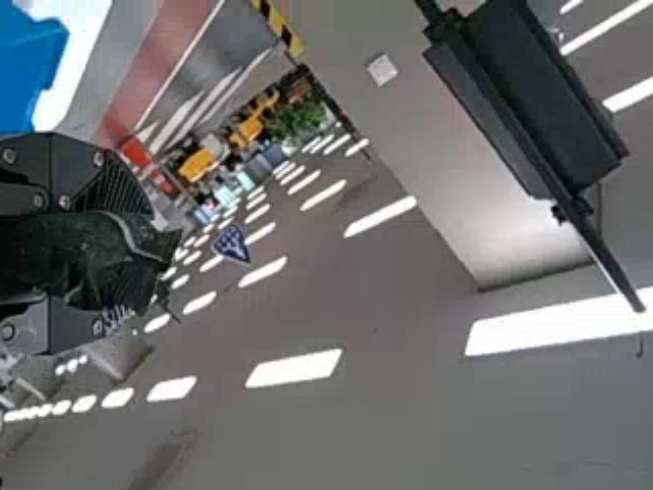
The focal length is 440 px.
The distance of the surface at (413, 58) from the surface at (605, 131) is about 1.03 m.
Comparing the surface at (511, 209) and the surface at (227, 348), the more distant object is the surface at (227, 348).
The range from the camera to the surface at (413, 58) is 2.25 m.
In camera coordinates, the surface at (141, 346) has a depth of 6.68 m.
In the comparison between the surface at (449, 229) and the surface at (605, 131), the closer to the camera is the surface at (605, 131).
